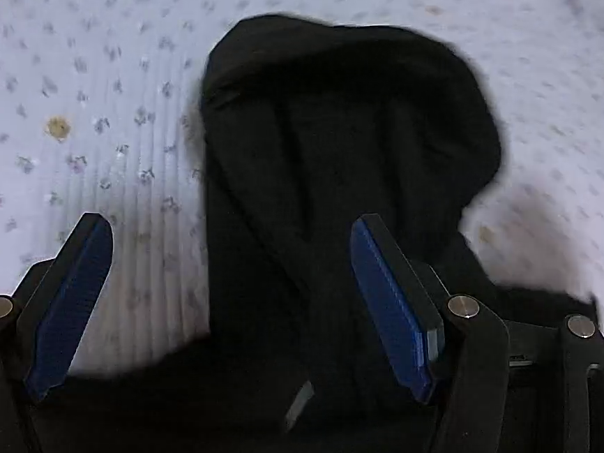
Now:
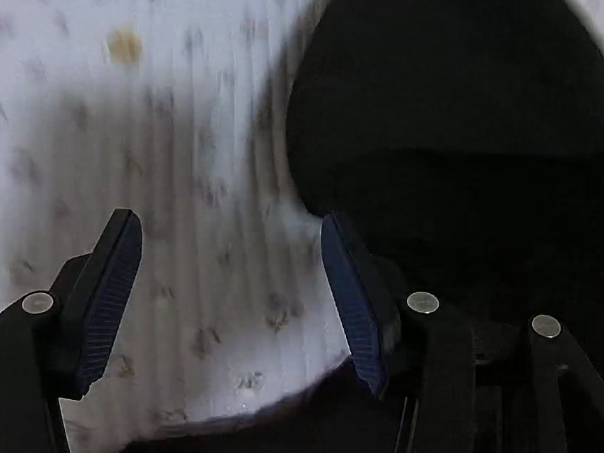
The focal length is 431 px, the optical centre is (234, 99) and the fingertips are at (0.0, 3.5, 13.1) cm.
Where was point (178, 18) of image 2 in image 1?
[98, 113]
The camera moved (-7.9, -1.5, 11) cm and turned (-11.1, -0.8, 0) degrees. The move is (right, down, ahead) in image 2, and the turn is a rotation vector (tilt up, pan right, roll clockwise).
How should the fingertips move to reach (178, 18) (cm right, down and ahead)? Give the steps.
Match in image 1: (98, 113)
Lens distortion: too large to triangulate
Estimated depth ≈ 23.6 cm
Right of the camera = (x − centre x) × depth ÷ focal length = (178 − 234) × 23.6 ÷ 431 = -3.1 cm
Down from the camera = (y − centre y) × depth ÷ focal length = (18 − 99) × 23.6 ÷ 431 = -4.4 cm
From the fingertips = (right, down, depth) − fingertips = (-3.1, -4.4, 23.6) − (0.0, 3.5, 13.1) = (-3.1, -7.9, 10.5) cm
Between the fingers? no
